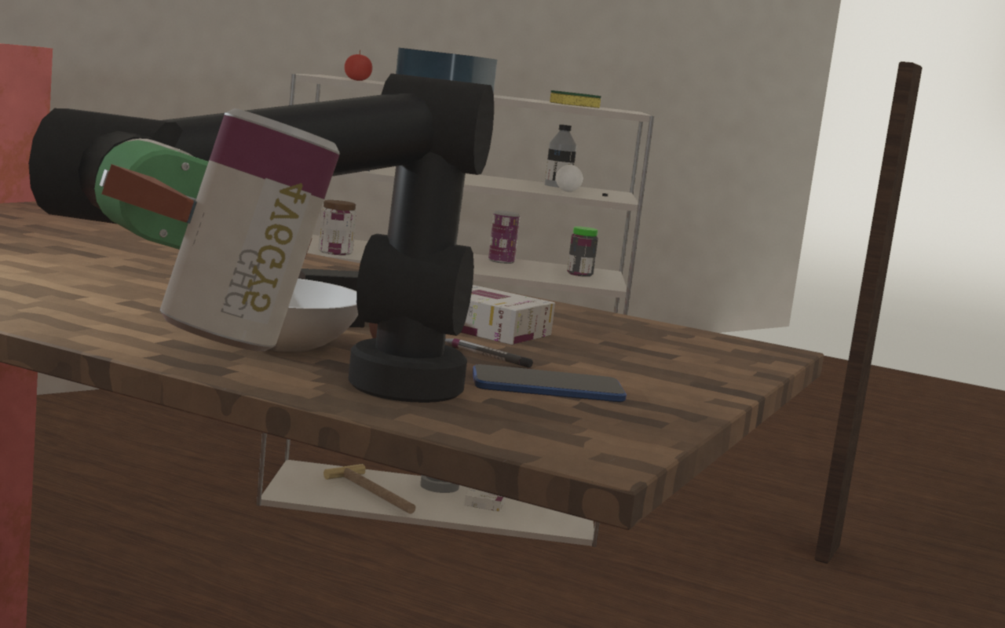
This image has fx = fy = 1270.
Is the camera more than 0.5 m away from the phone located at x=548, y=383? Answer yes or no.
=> Yes
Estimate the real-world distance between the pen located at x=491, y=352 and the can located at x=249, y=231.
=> 0.65 m
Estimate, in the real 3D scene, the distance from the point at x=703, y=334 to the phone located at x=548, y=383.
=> 0.44 m
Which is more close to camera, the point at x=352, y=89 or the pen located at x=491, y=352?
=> The pen located at x=491, y=352
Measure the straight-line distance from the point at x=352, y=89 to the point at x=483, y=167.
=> 3.16 m
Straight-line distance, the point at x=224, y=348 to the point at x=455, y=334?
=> 0.25 m
